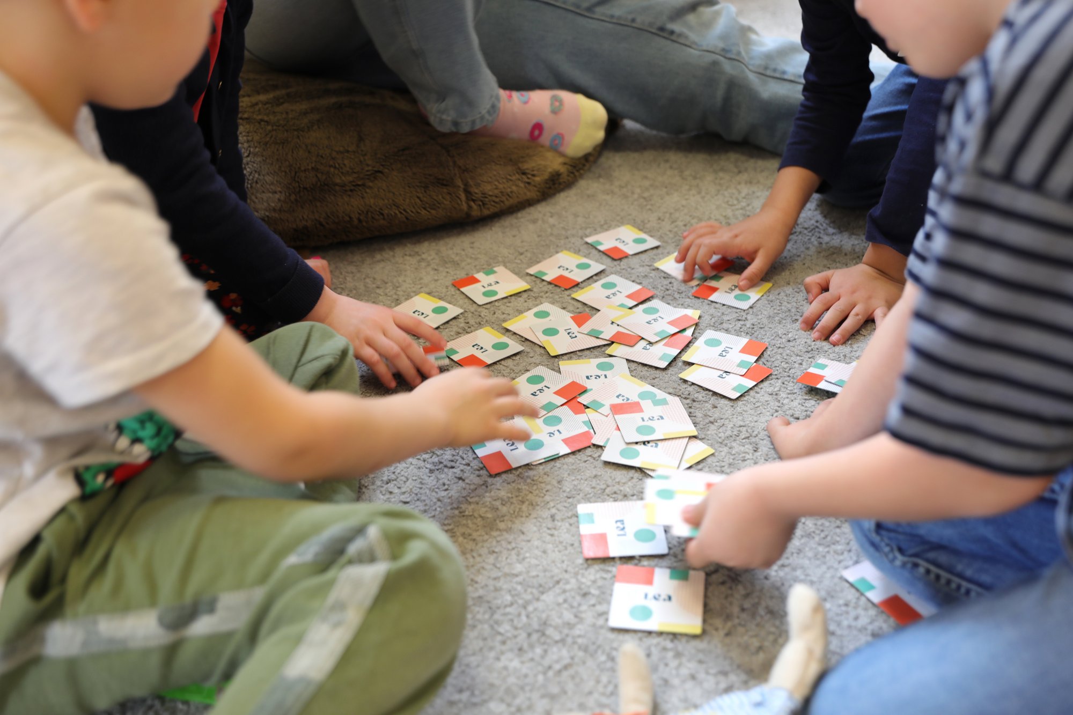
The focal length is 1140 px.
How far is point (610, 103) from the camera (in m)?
1.34
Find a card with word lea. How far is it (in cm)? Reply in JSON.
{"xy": [658, 600], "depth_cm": 75.6}
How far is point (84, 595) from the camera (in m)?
0.66
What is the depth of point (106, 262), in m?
0.58
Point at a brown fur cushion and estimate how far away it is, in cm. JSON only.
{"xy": [375, 161], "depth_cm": 119.7}
